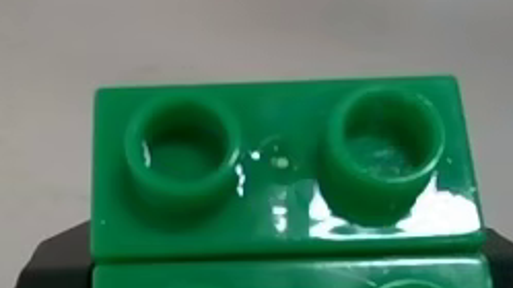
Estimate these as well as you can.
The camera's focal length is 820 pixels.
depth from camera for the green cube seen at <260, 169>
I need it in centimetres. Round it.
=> I'd say 7 centimetres.
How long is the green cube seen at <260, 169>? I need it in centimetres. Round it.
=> Estimated 3 centimetres.
